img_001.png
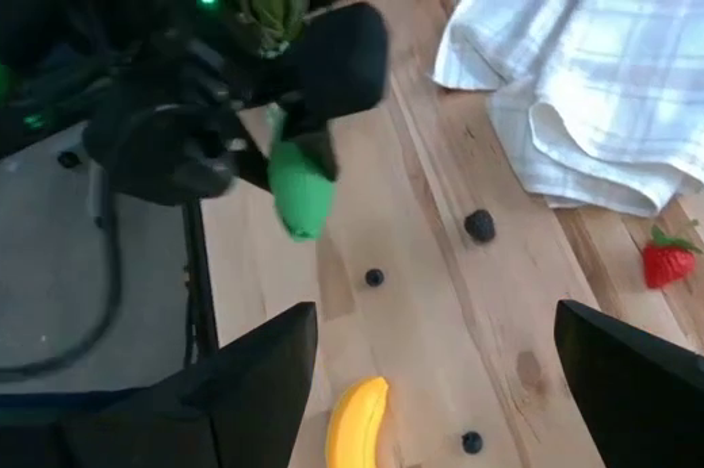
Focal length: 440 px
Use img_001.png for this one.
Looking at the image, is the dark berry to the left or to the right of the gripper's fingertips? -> Right
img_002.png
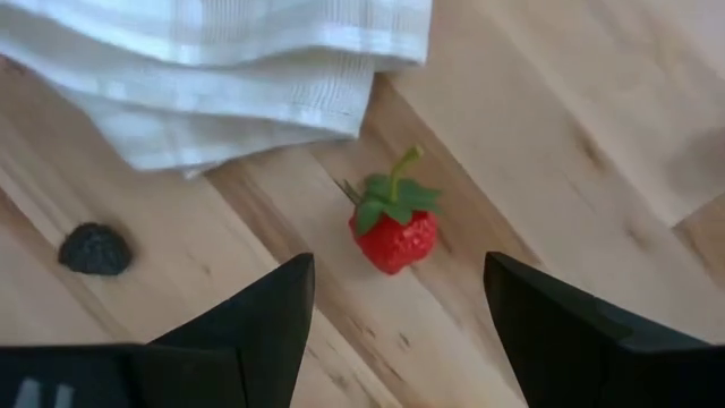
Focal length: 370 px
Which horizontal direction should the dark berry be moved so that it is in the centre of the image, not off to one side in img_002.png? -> Right
